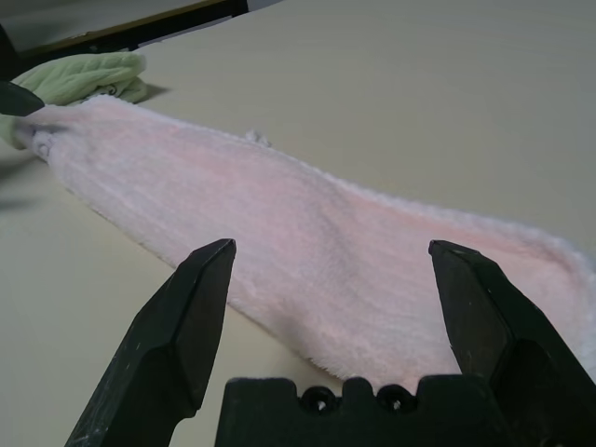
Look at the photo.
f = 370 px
In terms of distance from the camera, does the towel at (307,242) exceed point (376,54)?
no

Compared with point (316,39), is point (135,92) farther from the camera?
no

Which sits further from the lens, point (375,293) or point (90,74)?
Between point (90,74) and point (375,293), the one lying at greater depth is point (90,74).

Next, the distance between point (65,361) and the towel at (307,242). Measure in inches.
As the crow flies, point (65,361) to the towel at (307,242) is 5.1 inches.

Could you estimate how far point (65,361) is from the camera? Measure in inches.
The distance between the lens and point (65,361) is 6.7 inches.

For this image, determine the depth of point (467,218). Measure in inches.
As far as I can tell, point (467,218) is 8.4 inches from the camera.

How far apart are point (135,92) and point (376,54) in real space, point to point? Measure in inches.
distance from point (135,92) to point (376,54) is roughly 12.6 inches

